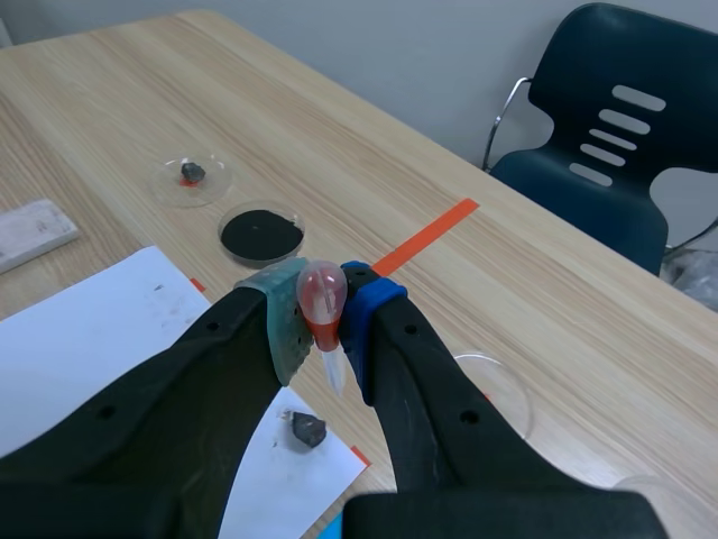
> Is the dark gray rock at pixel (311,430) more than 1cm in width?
Yes.
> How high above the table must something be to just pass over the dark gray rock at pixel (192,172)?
It reaches 1.9cm.
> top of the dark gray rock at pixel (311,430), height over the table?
It reaches 1.9cm.
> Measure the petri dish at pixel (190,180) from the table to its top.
I'd say 1.8cm.
